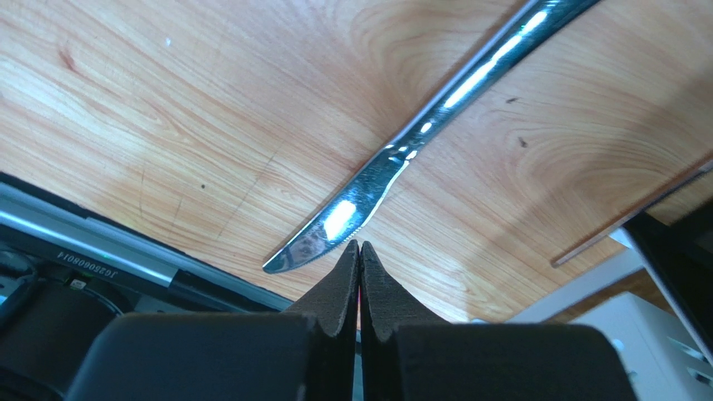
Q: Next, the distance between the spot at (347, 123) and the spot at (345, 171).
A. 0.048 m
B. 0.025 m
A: B
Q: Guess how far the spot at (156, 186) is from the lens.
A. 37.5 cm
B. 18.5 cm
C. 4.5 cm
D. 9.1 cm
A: B
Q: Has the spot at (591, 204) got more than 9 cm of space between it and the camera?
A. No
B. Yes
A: B
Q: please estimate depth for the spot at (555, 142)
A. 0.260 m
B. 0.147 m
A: B
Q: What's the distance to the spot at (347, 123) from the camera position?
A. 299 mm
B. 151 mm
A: B
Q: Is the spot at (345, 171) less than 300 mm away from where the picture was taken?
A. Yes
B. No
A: A
